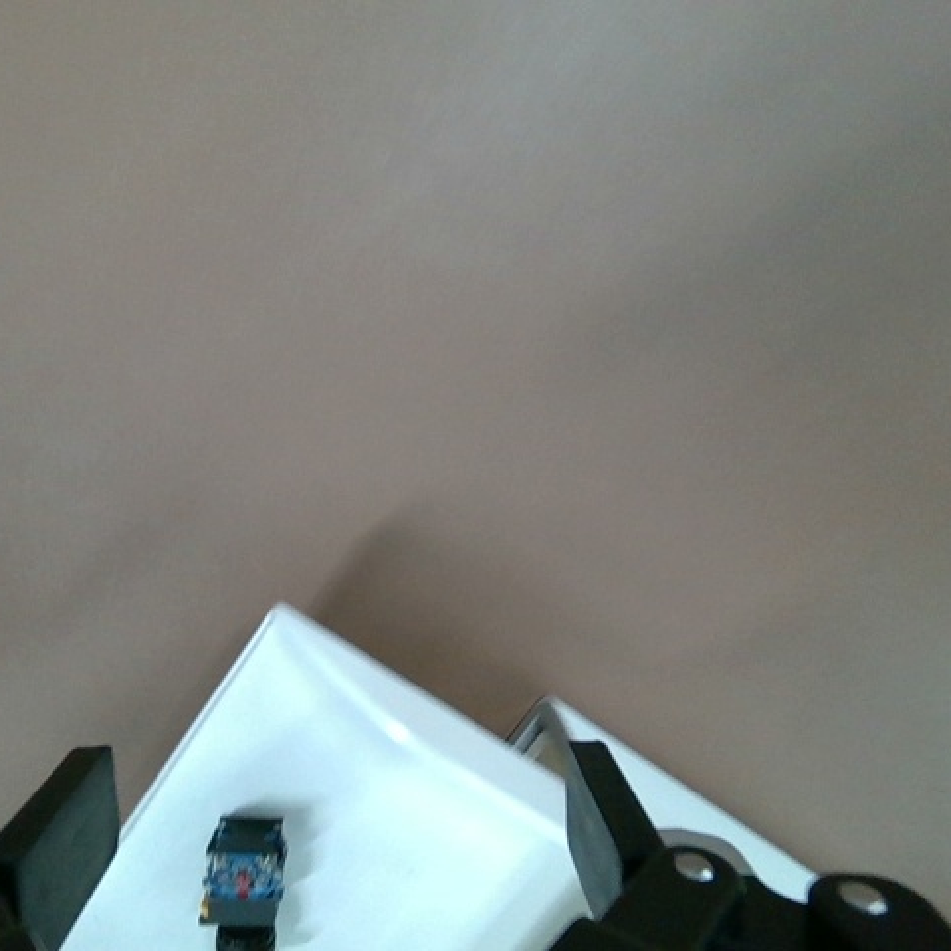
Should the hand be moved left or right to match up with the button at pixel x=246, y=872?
left
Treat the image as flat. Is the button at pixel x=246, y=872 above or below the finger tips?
below
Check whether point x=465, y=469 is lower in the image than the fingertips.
no
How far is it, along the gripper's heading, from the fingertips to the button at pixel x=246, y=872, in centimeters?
17.9 centimeters
